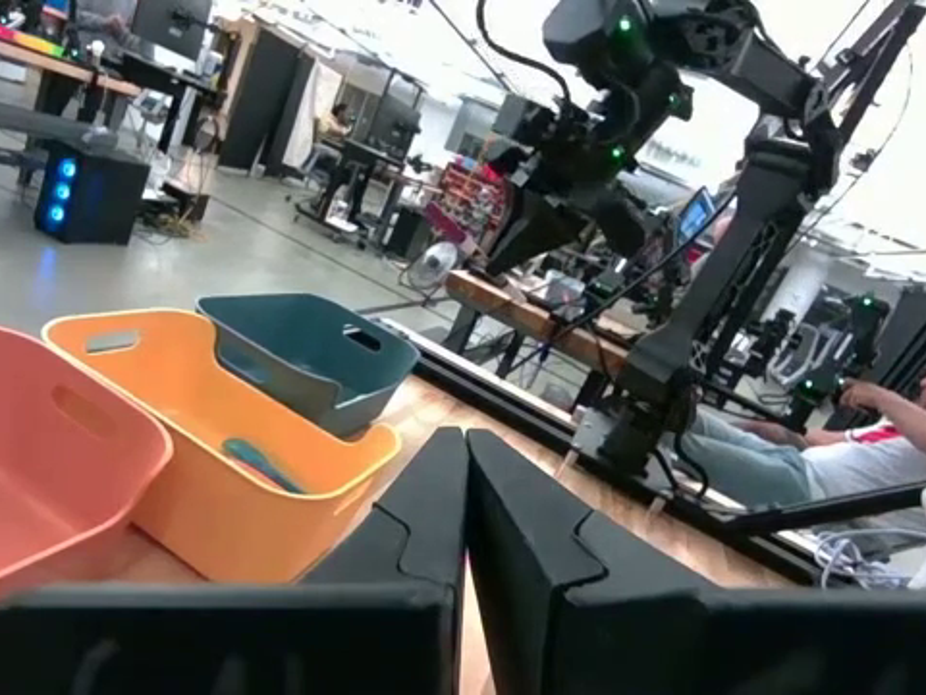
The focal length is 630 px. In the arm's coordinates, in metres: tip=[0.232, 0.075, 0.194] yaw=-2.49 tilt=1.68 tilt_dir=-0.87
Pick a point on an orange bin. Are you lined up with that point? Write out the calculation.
Orange bin: at (245, 529)
Where the gripper would land if lowered vertically: below the image
Offset right in the image ≈ -0.042 m
Offset up in the image ≈ 0.181 m
Image right, in the arm's axes = (cos(yaw), sin(yaw)) = (cos(-2.49), sin(-2.49)) = (-0.795, -0.606)
Image up, in the arm's axes = (-sin(yaw), cos(yaw)) = (0.606, -0.795)
Move = offset right * image right + offset up * image up = -0.042 * (-0.795, -0.606) + 0.181 * (0.606, -0.795) = (0.143, -0.118) m
Goal = tip + move = (0.232, 0.075) + (0.143, -0.118) = (0.375, -0.043) m
Distance to move = sqrt(0.143^2 + (-0.118)^2) = 0.185 m
Lined up (within 0.02 m)? 0.185 >= 0.02, so no
